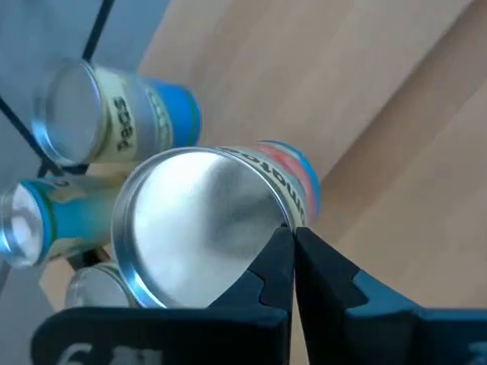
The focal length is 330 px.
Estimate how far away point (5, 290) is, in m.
2.314
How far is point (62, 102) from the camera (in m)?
0.213
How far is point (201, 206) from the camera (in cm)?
13.3
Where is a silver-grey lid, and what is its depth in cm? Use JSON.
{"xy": [68, 121], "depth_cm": 21.2}
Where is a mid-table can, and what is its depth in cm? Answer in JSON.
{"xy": [116, 116], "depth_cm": 20.3}
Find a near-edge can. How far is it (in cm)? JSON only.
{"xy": [50, 214], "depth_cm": 23.5}
